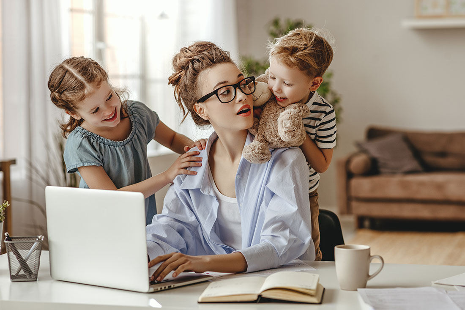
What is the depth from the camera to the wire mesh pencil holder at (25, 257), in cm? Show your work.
Edges: (23, 236), (23, 281)
Physical span across the view ≈ 11.7 cm
Apparent span = 281 − 236 = 45 px
Focal length ≈ 1050 px
Depth = focal length × physical span ÷ apparent span = 1050 × 11.7 ÷ 45 = 273.0 cm
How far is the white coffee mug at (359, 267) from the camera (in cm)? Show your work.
Edges: (335, 266), (383, 266)
Physical span across the view ≈ 11.9 cm
Apparent span = 383 − 335 = 48 px
Depth = focal length × physical span ÷ apparent span = 1050 × 11.9 ÷ 48 = 260.3 cm
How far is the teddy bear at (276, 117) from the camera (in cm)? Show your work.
Edges: (268, 69), (251, 162)
Physical span across the view ≈ 26.5 cm
Apparent span = √((268 − 251)² + (162 − 69)²) = 95 px
Depth = focal length × physical span ÷ apparent span = 1050 × 26.5 ÷ 95 = 292.9 cm
